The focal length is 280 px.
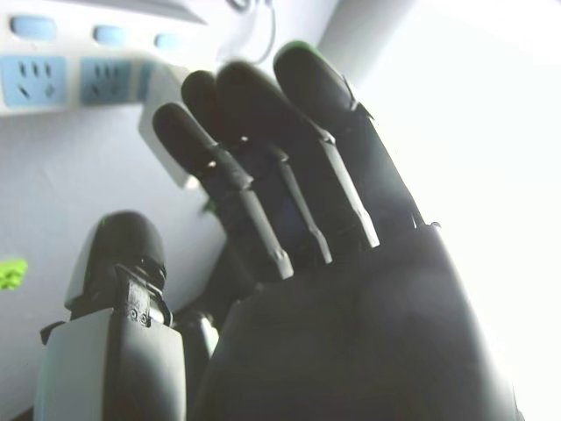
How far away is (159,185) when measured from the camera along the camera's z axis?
33.3cm

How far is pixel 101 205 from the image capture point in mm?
288

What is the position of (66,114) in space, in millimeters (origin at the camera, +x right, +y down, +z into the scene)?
(-171, -77, 208)

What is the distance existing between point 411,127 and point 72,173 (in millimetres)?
450

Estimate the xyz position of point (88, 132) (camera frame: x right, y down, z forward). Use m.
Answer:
(-0.169, -0.069, 0.229)

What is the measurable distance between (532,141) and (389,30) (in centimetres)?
26.1

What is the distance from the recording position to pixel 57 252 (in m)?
0.284

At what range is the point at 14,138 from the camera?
7.52 inches

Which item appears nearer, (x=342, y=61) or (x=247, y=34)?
(x=247, y=34)

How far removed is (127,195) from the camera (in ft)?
1.005

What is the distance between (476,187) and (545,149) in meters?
0.101

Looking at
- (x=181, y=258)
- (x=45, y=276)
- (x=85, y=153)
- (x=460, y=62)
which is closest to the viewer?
(x=85, y=153)

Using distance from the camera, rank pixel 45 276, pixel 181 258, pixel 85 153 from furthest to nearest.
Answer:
pixel 181 258 → pixel 45 276 → pixel 85 153

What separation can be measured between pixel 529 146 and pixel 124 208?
1.798 ft

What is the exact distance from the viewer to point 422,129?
457mm

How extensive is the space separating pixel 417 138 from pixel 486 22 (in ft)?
0.556

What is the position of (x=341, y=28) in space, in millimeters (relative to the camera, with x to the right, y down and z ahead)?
(63, -269, 401)

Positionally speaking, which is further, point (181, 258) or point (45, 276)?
point (181, 258)

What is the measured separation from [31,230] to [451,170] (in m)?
0.544

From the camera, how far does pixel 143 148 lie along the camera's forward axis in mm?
283

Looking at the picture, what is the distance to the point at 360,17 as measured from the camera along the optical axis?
392 millimetres

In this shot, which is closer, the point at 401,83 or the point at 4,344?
the point at 4,344

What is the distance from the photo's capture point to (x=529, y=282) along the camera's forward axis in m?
0.491
